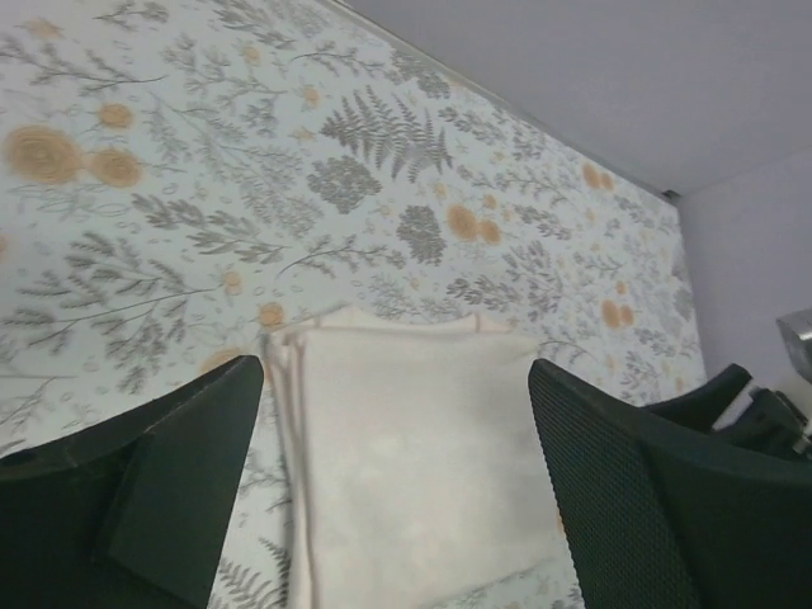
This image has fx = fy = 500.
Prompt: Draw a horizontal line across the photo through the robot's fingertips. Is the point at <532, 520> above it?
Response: No.

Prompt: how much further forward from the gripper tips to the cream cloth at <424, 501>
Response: Looks like 1.9 inches.

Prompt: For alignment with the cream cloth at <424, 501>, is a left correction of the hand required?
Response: no

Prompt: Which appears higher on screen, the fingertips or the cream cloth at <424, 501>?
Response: In the 2D image, the fingertips appear higher than the cream cloth at <424, 501>.

